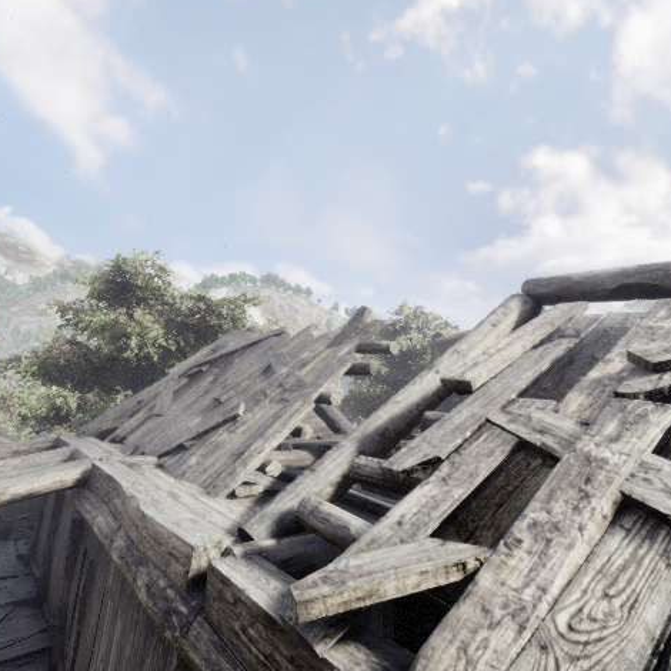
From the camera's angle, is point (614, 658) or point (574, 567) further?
point (574, 567)

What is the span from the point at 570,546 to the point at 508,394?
1.86 meters

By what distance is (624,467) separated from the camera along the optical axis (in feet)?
8.58

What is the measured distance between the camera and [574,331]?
494 cm

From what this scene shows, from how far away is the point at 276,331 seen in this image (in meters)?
11.7

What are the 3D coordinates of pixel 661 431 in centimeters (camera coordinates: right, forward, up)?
(201, 287, -60)

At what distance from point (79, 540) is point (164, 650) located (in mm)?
3955

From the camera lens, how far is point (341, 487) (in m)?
4.54

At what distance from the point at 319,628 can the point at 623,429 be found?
220 cm

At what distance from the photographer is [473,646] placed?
79.7 inches

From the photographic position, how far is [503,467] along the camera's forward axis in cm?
316

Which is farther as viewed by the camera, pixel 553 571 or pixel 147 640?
pixel 147 640

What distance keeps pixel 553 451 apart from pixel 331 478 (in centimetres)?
218

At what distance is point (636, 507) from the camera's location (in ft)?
8.08

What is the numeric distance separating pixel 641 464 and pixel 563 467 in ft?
1.33

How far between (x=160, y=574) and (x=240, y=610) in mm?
1676

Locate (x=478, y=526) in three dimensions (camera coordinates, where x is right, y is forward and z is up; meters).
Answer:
(0.84, 2.72, -1.13)

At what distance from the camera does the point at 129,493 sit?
5760 mm

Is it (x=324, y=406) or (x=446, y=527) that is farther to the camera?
(x=324, y=406)

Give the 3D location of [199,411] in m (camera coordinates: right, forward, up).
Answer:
(-2.79, 9.25, -1.57)

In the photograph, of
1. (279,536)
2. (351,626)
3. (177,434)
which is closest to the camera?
(351,626)

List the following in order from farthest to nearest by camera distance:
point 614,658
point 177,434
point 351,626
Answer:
point 177,434
point 351,626
point 614,658

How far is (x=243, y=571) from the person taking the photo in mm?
3389
